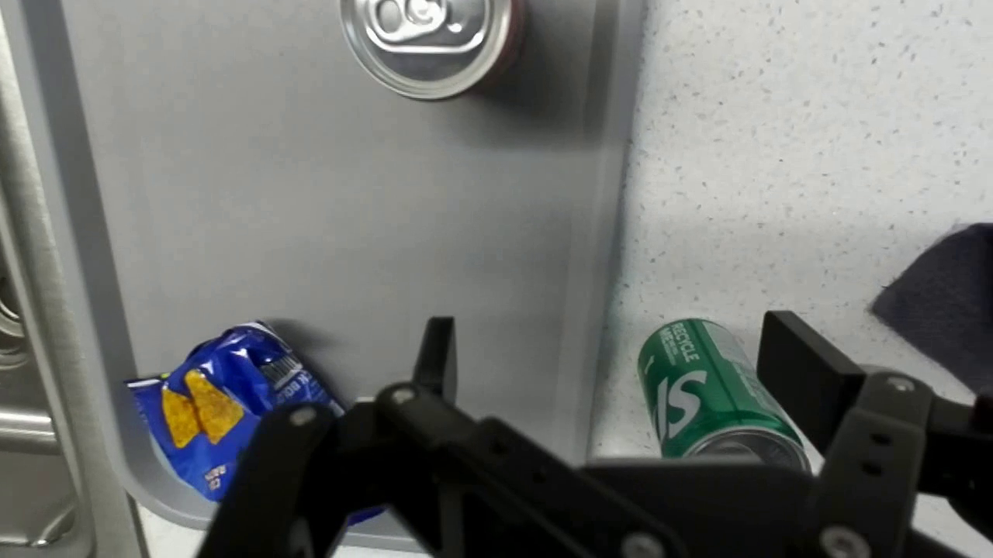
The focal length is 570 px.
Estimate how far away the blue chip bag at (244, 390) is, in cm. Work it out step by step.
Real size ≈ 9.8 cm
Edges: (161, 451), (295, 354)
Apparent size = sqrt((295 - 161)^2 + (451 - 354)^2) = 165 px
Distance from the camera = focal length * real size / apparent size = 570 * 9.8 / 165 = 33.9 cm
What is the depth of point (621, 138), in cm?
26.9
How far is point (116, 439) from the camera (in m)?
0.361
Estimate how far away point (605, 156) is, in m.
0.272
